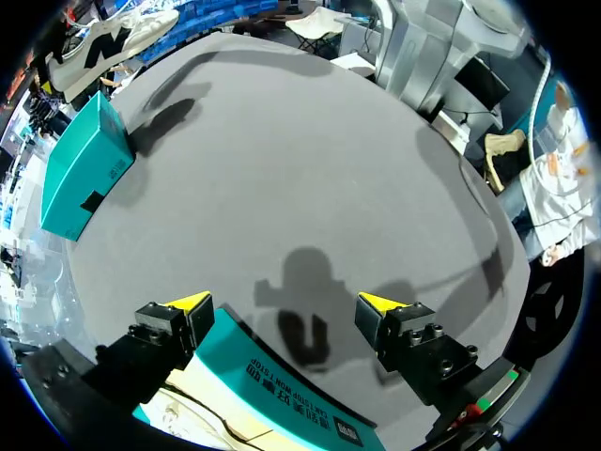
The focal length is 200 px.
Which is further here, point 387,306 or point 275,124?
point 275,124

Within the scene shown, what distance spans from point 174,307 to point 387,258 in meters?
0.297

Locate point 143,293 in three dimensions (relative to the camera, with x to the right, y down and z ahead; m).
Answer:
(-0.273, 0.123, 0.266)

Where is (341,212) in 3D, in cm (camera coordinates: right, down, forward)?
(7.5, -2.0, 31.0)

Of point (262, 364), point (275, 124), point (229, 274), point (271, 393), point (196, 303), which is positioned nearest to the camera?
point (196, 303)

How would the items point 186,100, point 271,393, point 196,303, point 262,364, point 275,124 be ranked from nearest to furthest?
point 196,303, point 271,393, point 262,364, point 275,124, point 186,100

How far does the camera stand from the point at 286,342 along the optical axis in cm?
25.4

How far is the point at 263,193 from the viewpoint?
320mm

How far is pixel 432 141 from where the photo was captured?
363 millimetres

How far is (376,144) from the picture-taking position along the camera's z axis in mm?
352

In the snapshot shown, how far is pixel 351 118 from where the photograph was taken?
37.1cm

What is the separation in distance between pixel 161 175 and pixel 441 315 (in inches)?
23.76

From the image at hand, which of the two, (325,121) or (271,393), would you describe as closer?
(271,393)

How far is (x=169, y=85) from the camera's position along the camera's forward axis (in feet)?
1.440

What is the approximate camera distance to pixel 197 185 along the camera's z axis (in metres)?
0.325

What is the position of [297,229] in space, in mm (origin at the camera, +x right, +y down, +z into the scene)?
(4, 7, 302)

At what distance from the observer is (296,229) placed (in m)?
0.302

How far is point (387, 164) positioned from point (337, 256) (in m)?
0.202

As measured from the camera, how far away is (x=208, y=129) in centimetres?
36.5

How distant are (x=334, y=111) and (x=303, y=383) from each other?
51.6 centimetres

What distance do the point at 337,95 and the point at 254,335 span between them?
1.703 feet

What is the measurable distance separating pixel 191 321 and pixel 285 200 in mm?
260
